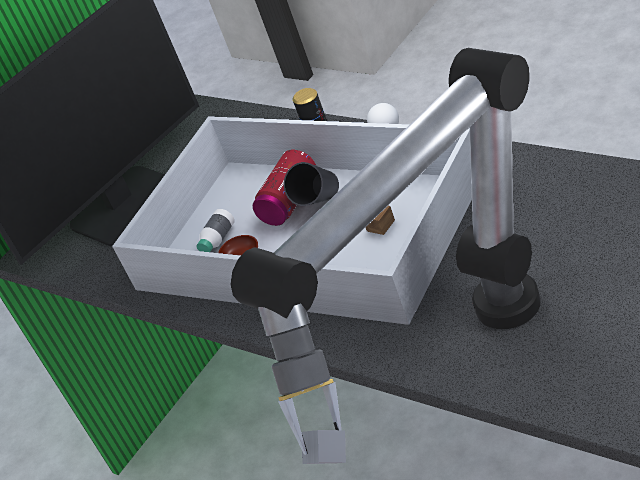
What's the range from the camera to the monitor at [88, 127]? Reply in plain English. The estimated depth of the monitor at [88, 127] from the camera is 2.56 m.
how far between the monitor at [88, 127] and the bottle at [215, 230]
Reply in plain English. The vector from the monitor at [88, 127] to the bottle at [215, 230] has a length of 0.35 m.
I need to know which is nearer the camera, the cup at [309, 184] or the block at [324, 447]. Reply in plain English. Of the block at [324, 447] and the cup at [309, 184], the one nearer the lens is the block.
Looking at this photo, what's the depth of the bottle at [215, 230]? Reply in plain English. The bottle at [215, 230] is at a depth of 2.47 m.
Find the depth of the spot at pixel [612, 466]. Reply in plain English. Relative to the camera, the spot at pixel [612, 466] sits at a depth of 2.71 m.
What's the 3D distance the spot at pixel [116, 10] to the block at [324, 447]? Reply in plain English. A string stretched from the spot at pixel [116, 10] to the block at [324, 447] would measure 1.15 m.
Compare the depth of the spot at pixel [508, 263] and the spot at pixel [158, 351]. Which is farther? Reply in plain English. As for the spot at pixel [508, 263] and the spot at pixel [158, 351], the farther away is the spot at pixel [158, 351].
